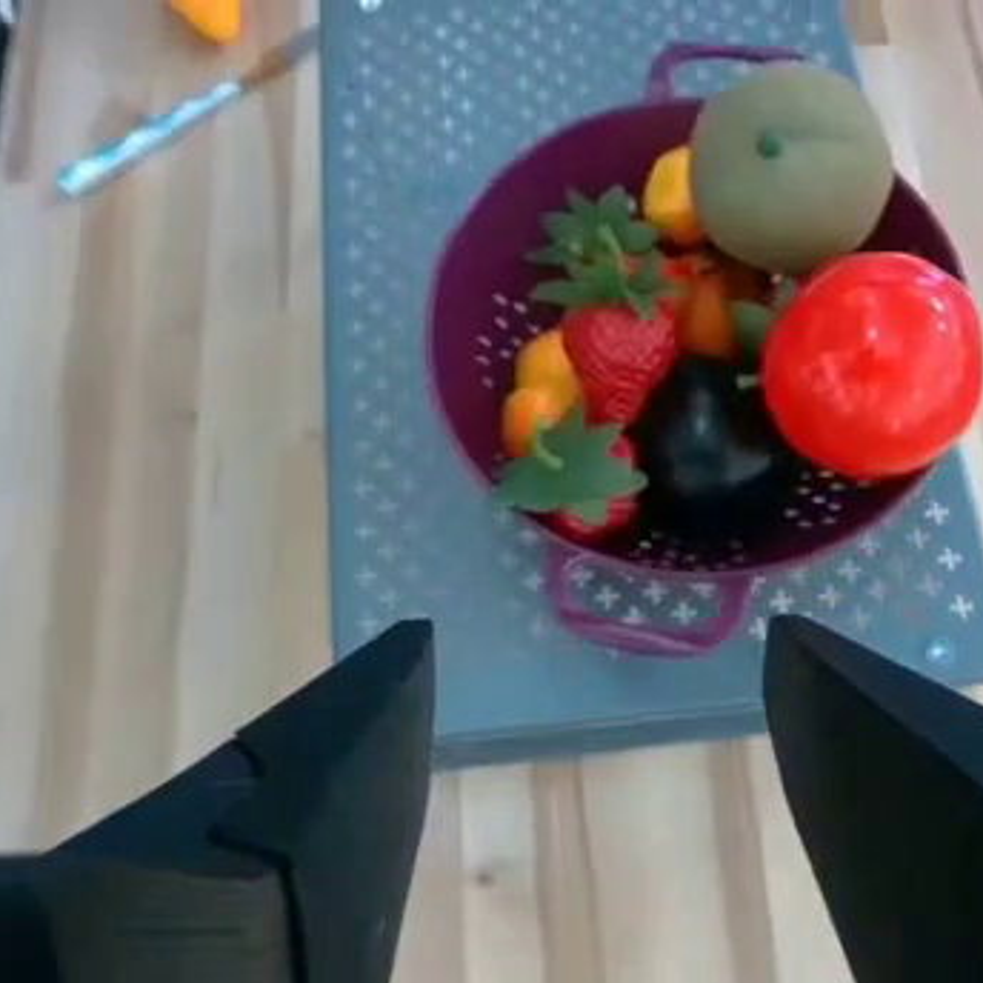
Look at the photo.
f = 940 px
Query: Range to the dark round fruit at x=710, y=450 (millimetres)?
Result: About 252 millimetres
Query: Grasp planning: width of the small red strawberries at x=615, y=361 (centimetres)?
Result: About 2.5 centimetres
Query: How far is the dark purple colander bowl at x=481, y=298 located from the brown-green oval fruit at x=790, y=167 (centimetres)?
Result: About 10.4 centimetres
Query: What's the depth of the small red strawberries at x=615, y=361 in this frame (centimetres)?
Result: About 23.9 centimetres
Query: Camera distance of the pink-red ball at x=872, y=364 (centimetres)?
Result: About 21.8 centimetres
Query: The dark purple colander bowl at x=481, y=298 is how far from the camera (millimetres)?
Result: About 290 millimetres
